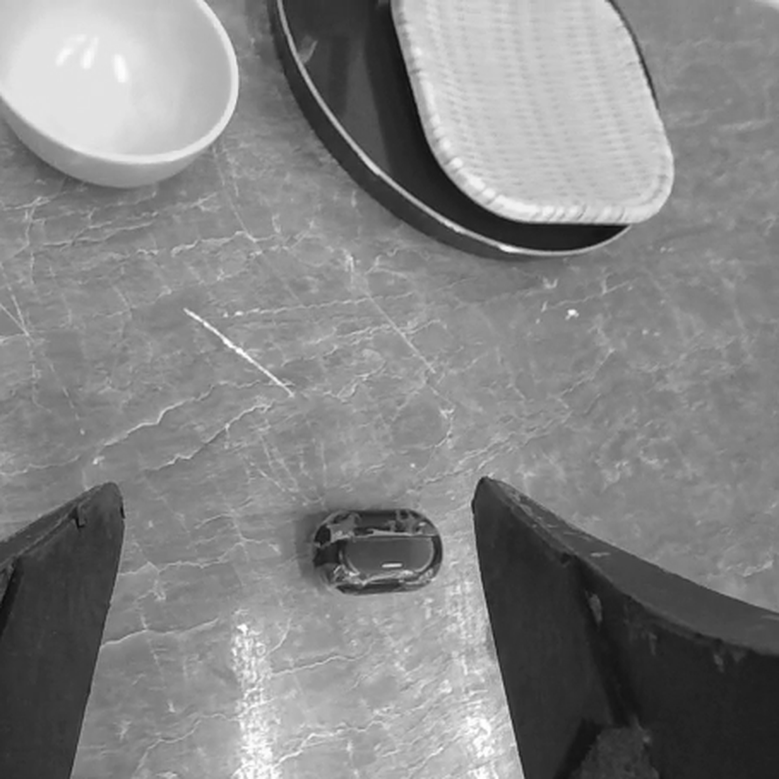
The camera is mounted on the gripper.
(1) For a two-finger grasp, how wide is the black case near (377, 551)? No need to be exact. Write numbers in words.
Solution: thirty-eight millimetres
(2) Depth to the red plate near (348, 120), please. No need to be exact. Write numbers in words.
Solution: three hundred ninety-eight millimetres
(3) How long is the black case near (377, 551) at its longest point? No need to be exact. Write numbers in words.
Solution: sixty-four millimetres
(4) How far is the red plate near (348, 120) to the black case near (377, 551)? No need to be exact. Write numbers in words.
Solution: two hundred fifty-four millimetres
